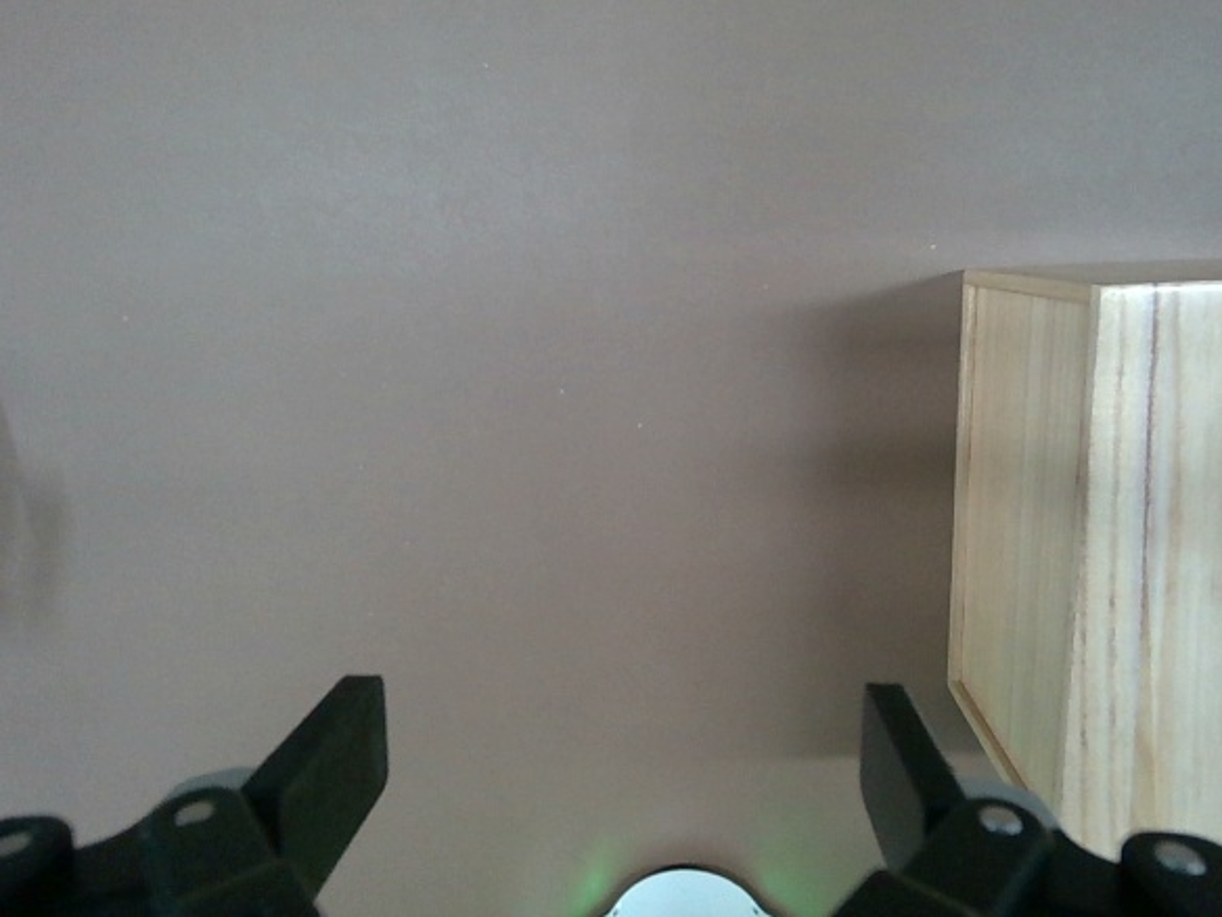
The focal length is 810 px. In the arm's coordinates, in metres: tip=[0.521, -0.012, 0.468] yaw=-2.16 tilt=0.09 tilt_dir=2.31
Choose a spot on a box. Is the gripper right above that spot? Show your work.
Box: at (1151, 624)
Where the gripper would land: (676, 394)
Offset right in the image ≈ 0.263 m
Offset up in the image ≈ -0.103 m
Image right, in the arm's axes = (cos(yaw), sin(yaw)) = (cos(-2.16), sin(-2.16)) = (-0.556, -0.831)
Image up, in the arm's axes = (-sin(yaw), cos(yaw)) = (0.831, -0.556)
Move = offset right * image right + offset up * image up = 0.263 * (-0.556, -0.831) + (-0.103) * (0.831, -0.556) = (-0.232, -0.161) m
Target = tip + move = (0.521, -0.012) + (-0.232, -0.161) = (0.289, -0.173) m
Length of the move = sqrt((-0.232)^2 + (-0.161)^2) = 0.282 m
Lined up (within 0.02 m)? 0.282 >= 0.02, so no
